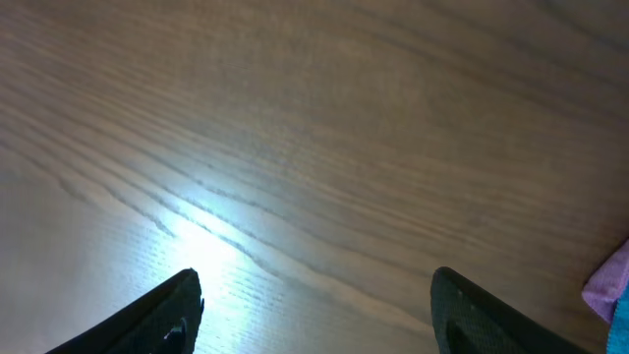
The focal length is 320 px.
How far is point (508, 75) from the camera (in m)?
0.214
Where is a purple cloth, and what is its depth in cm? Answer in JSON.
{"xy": [605, 285], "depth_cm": 21.3}
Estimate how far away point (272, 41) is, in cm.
23.0
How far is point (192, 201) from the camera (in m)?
0.257
